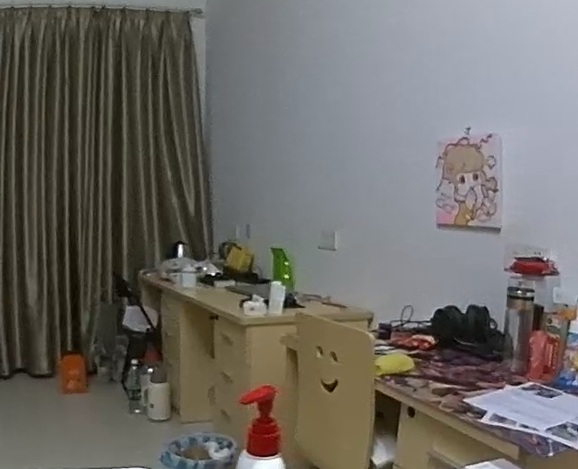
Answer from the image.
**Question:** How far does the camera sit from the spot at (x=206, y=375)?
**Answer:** Approx. 8.8 ft.

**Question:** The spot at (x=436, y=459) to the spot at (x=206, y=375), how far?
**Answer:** Approx. 6.2 ft.

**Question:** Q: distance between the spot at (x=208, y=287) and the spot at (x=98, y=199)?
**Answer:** Approx. 4.4 ft.

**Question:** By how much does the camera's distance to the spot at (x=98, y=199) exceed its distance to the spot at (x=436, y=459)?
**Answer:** Approx. 8.7 ft.

